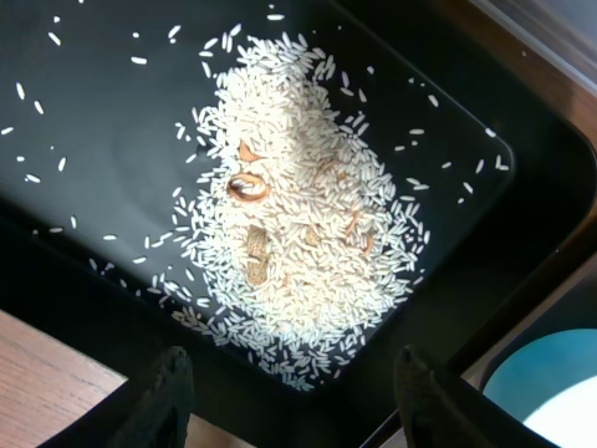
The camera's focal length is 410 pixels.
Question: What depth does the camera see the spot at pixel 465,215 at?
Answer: About 7.7 in.

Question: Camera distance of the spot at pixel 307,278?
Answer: About 7.8 in.

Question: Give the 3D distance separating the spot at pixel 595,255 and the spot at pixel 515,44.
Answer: About 4.4 in.

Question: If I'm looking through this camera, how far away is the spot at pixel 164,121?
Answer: About 6.9 in.

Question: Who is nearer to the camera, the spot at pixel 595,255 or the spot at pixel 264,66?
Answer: The spot at pixel 264,66.

